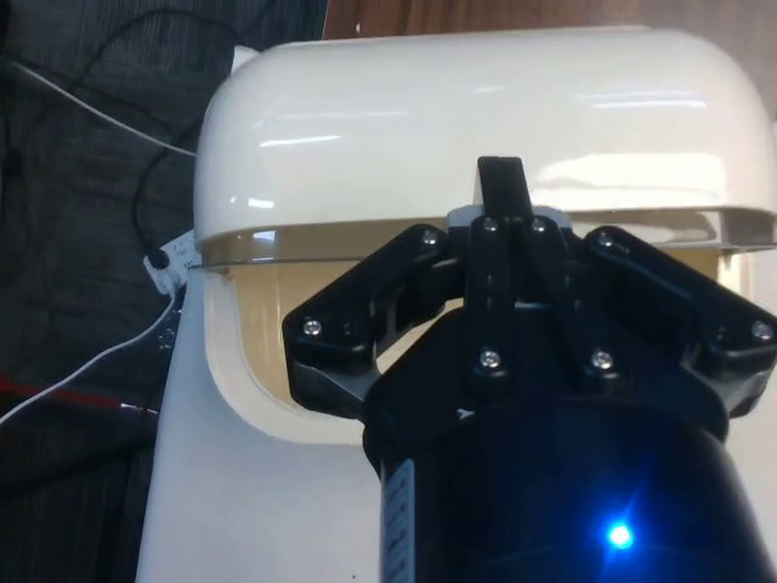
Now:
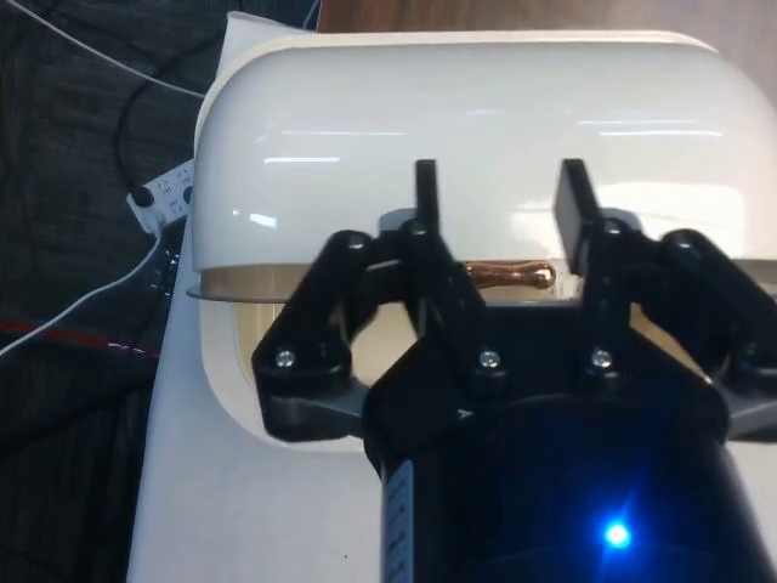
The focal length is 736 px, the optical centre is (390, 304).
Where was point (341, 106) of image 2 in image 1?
[336, 93]
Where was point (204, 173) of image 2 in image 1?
[204, 158]
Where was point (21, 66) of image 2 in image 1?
[45, 139]
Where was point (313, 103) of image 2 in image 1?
[310, 92]
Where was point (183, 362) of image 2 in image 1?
[191, 385]
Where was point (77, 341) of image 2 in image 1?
[91, 404]
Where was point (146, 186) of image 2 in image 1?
[162, 248]
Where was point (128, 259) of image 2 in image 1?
[143, 320]
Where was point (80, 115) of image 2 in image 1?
[100, 184]
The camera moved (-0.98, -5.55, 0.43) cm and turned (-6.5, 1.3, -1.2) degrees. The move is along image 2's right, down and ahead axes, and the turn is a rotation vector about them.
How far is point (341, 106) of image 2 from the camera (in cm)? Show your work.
Same point in image 1: (336, 93)
Lens distortion: small
Corrected for the turn = (336, 93) rotated by (6.5, -1.3, 1.2) degrees = (322, -3)
Parallax in y = -3 − 106 = -109 px
Pixels from centre = -3 − 304 = -307 px
Depth = (focal length × move down − pixels from centre × move ahead) / parallax = (736 × (-5.55) − (-307) × 0.43) / (-109) = (-4084.8 − (-132.01)) / (-109) = -3952.79 / (-109) = 36.3 cm
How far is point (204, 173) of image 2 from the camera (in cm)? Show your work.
Same point in image 1: (204, 158)
Lens distortion: small
Corrected for the turn = (204, 158) rotated by (6.5, -1.3, 1.2) degrees = (184, 63)
Parallax in y = 63 − 173 = -110 px
Pixels from centre = 63 − 304 = -241 px
Depth = (focal length × move down − pixels from centre × move ahead) / parallax = (736 × (-5.55) − (-241) × 0.43) / (-110) = (-4084.8 − (-103.63)) / (-110) = -3981.17 / (-110) = 36.2 cm
